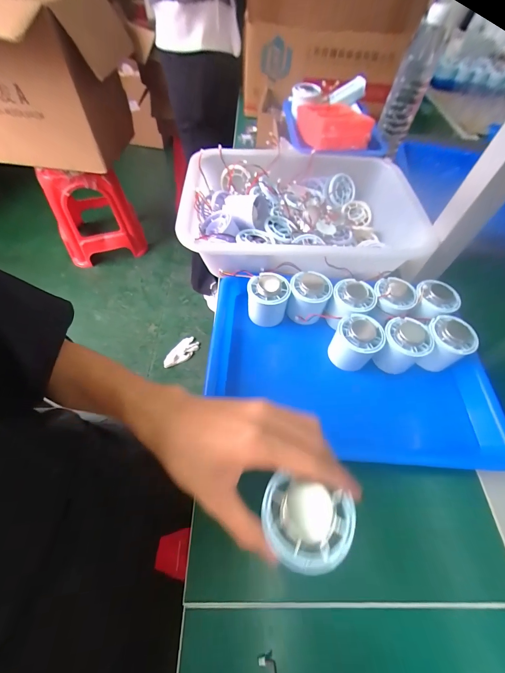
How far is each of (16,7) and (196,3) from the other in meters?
0.456

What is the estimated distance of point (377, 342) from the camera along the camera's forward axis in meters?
0.316

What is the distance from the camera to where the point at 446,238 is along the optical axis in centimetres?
36.2

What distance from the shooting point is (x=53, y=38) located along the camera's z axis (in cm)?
73.8

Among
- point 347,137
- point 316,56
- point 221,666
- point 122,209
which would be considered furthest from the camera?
point 122,209

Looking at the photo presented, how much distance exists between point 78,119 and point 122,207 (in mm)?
409

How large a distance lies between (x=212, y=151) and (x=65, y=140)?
817 millimetres

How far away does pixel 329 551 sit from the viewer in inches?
5.96

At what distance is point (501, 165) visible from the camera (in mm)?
292

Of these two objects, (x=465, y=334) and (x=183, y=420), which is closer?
(x=183, y=420)

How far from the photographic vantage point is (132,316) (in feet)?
4.245

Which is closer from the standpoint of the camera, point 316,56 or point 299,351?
point 299,351

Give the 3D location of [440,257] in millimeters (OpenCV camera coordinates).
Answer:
(270, -111, 392)

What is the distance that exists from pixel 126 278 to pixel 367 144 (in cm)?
121.7

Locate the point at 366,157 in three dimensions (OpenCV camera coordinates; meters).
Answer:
(0.201, -0.312, 0.488)

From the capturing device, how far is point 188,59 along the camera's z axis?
0.753m

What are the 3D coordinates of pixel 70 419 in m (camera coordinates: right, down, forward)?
(-0.245, 0.114, 0.365)

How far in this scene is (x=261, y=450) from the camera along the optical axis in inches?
6.33

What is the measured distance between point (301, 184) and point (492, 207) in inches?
11.45

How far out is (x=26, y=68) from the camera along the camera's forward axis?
0.796 m

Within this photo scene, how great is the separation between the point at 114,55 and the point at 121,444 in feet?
3.511

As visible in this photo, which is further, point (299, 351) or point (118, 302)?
point (118, 302)

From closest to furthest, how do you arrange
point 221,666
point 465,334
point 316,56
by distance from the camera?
1. point 221,666
2. point 465,334
3. point 316,56
